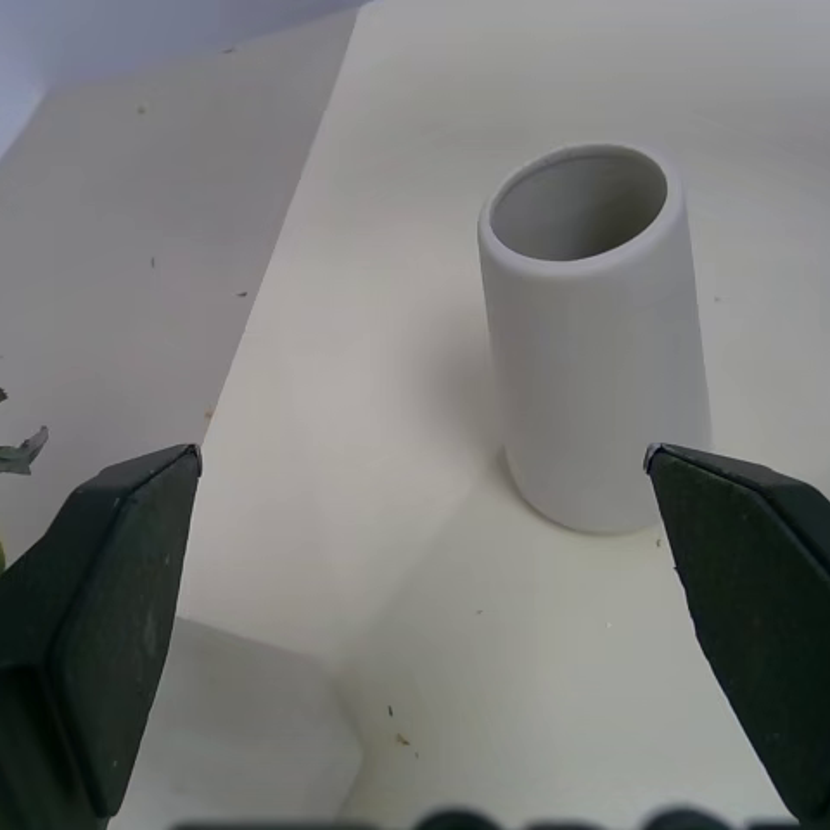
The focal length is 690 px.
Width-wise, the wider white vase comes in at six centimetres.
